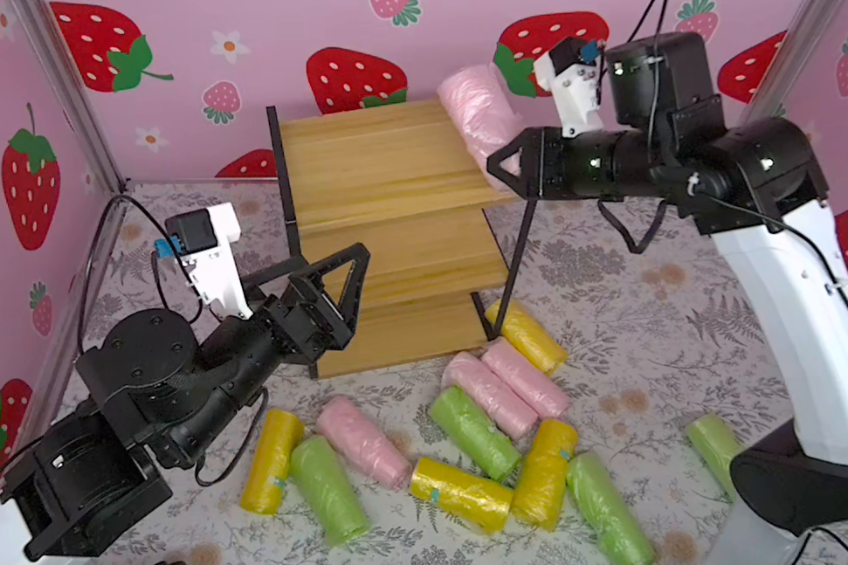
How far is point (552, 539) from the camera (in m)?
0.826
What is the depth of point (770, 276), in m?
0.435
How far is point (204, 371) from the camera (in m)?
0.423
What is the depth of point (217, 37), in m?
1.037
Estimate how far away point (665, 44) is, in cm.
45.4
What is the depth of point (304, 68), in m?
1.090
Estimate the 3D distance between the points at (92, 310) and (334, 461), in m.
0.497
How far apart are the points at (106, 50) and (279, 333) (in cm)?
78.2
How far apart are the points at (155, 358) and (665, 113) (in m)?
0.396
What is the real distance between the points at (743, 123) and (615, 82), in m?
0.817
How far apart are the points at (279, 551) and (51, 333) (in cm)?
54.1
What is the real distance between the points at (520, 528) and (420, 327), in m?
0.318
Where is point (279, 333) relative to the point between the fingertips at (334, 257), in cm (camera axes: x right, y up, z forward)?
-3.5, -5.6, -8.3
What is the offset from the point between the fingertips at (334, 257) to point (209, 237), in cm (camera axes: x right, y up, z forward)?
-8.8, 1.7, -8.2
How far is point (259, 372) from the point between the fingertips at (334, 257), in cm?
12.8
